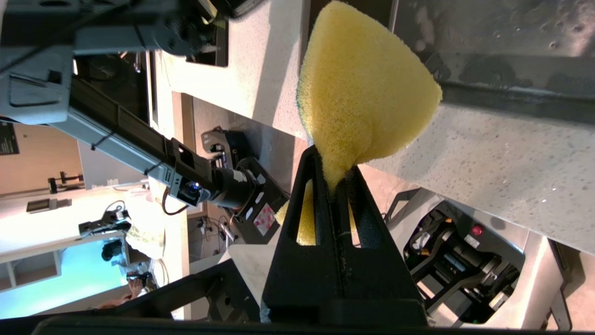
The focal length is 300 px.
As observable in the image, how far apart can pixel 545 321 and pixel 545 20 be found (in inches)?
33.30

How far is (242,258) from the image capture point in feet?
1.201

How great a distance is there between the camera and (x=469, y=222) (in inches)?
37.18

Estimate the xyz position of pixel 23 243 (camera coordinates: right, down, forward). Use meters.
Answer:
(-2.581, 0.710, 2.789)

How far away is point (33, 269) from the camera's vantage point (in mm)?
4285

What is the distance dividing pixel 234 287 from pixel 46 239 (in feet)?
11.596

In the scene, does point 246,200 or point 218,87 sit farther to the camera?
point 218,87

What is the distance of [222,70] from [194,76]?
0.211 metres

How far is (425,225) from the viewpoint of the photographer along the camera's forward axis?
1074 mm

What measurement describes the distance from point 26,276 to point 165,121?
478.4 centimetres

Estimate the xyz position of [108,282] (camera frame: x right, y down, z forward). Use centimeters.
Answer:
(-291.1, 176.3, 454.6)

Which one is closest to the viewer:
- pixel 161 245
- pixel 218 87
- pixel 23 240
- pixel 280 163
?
pixel 218 87

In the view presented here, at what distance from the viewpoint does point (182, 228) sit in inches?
55.22

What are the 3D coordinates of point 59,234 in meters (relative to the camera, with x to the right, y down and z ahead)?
(-2.366, 0.664, 2.932)

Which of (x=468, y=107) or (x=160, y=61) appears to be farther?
(x=160, y=61)

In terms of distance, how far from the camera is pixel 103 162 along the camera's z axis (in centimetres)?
162.4

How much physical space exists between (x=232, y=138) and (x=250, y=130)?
166 mm

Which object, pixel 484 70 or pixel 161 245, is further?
pixel 161 245

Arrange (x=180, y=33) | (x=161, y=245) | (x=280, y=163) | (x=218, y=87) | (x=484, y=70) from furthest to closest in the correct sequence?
(x=280, y=163) > (x=161, y=245) > (x=218, y=87) > (x=484, y=70) > (x=180, y=33)

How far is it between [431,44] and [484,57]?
100 mm

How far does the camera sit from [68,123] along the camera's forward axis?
0.405 meters

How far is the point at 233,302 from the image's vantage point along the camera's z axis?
1.050 feet

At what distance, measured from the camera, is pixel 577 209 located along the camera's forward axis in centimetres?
25.0
